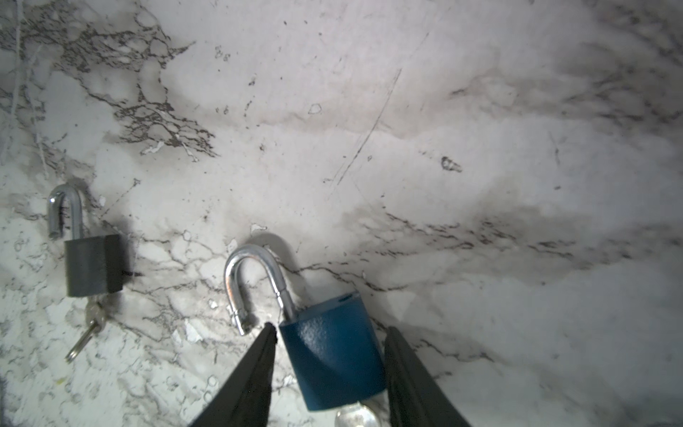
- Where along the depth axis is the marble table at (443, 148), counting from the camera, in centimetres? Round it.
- about 10 centimetres
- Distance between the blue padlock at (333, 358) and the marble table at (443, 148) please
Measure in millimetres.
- about 92 millimetres
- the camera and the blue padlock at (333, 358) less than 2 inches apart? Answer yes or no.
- no
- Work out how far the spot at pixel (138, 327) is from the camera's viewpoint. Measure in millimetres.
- about 129 millimetres
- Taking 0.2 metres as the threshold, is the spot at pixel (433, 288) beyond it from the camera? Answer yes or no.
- no
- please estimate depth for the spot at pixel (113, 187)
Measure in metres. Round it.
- about 0.13 metres
